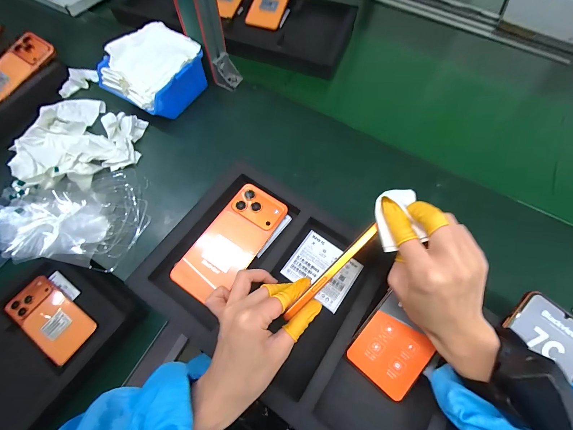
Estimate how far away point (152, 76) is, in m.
0.394
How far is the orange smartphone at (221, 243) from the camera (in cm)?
34.5
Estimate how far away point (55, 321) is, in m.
0.454
